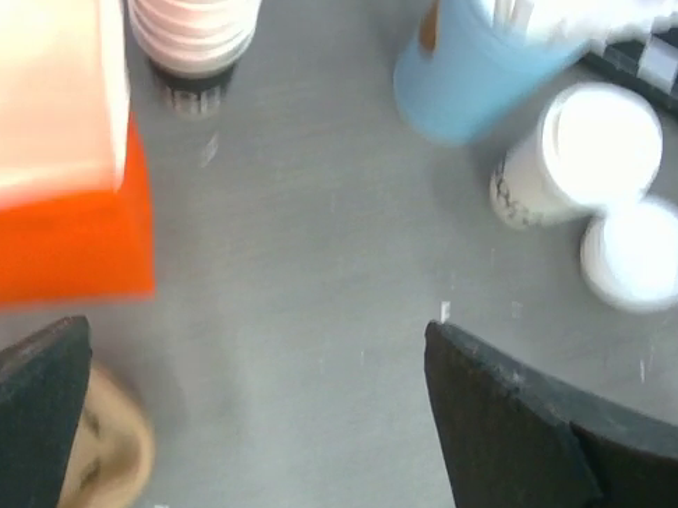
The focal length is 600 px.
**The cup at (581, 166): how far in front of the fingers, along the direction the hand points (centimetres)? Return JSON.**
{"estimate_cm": 24}

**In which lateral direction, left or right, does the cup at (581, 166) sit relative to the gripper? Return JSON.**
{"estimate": "right"}

